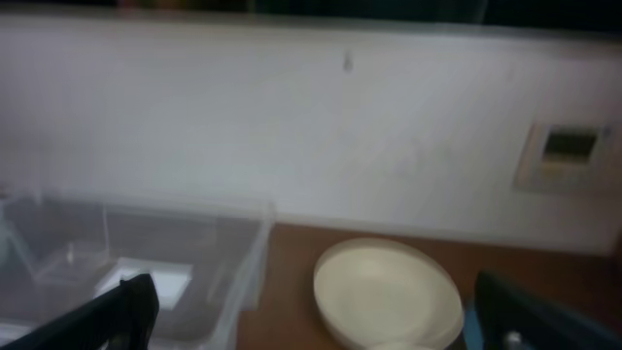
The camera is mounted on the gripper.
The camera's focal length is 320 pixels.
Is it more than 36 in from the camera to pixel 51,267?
No.
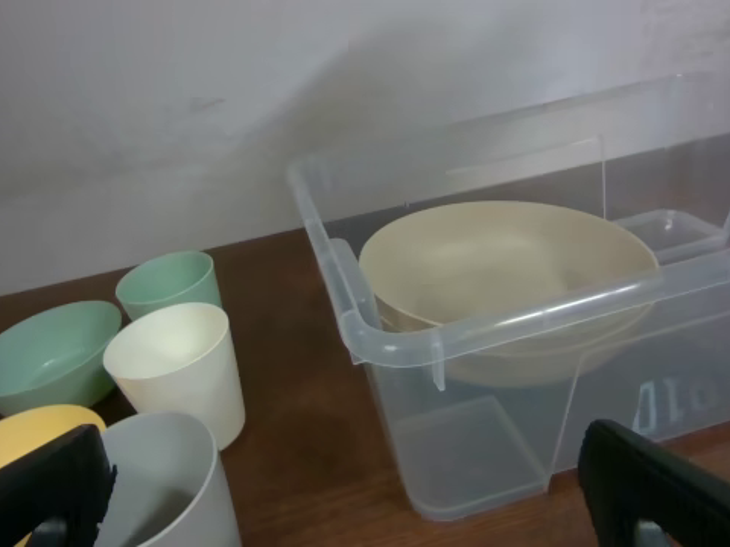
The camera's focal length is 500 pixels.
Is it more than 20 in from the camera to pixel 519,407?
No.
